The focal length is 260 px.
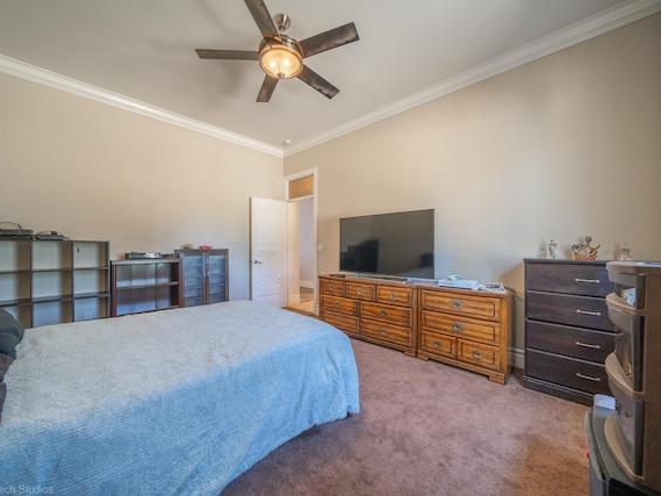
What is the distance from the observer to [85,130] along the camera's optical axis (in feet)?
9.70

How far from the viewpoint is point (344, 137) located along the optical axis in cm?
405

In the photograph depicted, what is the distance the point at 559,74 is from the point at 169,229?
465 centimetres

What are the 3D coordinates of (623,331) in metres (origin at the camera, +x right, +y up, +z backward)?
(0.90, -0.26, -0.86)

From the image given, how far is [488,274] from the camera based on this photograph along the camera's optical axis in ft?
9.08

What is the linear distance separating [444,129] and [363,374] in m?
2.76

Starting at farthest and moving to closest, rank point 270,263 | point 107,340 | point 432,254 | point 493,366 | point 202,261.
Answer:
1. point 270,263
2. point 202,261
3. point 432,254
4. point 493,366
5. point 107,340

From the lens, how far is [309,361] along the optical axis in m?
1.50

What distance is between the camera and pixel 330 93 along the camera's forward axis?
2.52 metres

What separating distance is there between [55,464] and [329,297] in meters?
2.89

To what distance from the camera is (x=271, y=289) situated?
4.81 m

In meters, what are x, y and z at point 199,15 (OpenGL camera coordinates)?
(-1.06, 1.86, -2.06)

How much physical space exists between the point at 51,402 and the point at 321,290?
2854 millimetres

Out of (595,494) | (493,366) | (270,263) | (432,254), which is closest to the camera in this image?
(595,494)

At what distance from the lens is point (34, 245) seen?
105 inches

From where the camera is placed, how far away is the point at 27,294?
2.64 m

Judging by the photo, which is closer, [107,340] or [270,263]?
[107,340]

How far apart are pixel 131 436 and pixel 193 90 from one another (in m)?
3.41

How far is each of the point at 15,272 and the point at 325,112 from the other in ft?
12.7

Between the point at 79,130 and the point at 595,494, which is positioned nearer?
the point at 595,494

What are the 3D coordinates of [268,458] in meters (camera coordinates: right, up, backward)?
(-0.34, -1.16, -1.43)

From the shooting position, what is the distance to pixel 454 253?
2.97 m

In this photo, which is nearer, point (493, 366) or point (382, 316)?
point (493, 366)
